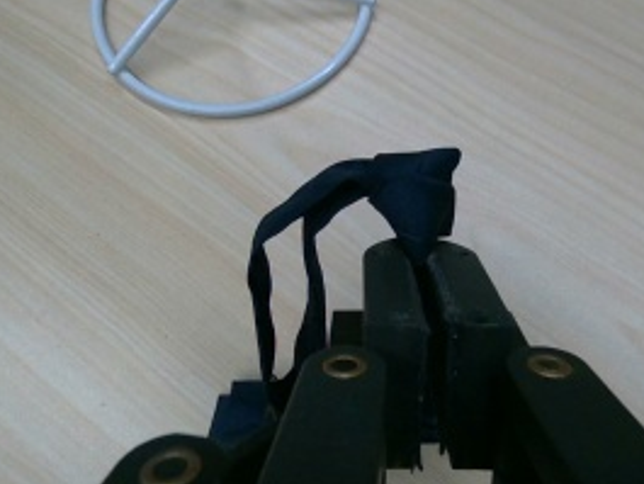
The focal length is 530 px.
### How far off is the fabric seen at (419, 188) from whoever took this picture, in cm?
10.3 cm.

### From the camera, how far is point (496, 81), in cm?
23.6 cm.

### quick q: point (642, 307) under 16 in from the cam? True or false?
True.

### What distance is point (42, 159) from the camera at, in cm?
24.5 cm.

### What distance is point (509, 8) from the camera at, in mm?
248 mm.

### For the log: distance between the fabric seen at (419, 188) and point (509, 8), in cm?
19.1 cm.

